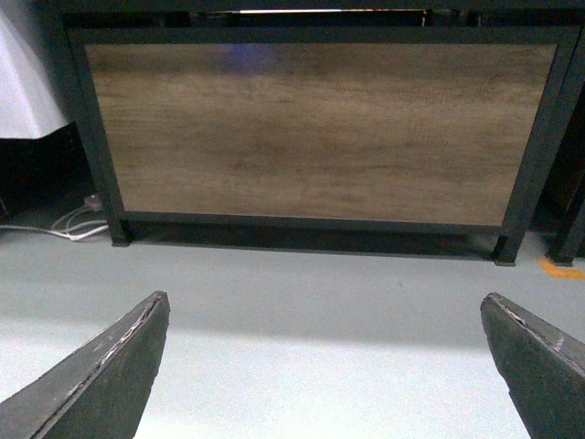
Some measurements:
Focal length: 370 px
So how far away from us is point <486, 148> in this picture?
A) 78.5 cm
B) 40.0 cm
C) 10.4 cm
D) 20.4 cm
A
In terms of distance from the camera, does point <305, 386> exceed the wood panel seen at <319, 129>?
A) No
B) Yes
A
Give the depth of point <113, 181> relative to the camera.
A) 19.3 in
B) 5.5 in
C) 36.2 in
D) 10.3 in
C
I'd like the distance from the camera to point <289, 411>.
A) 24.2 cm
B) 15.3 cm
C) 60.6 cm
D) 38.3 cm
C
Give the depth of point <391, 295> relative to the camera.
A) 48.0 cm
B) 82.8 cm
B
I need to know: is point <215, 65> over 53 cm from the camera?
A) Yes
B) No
A
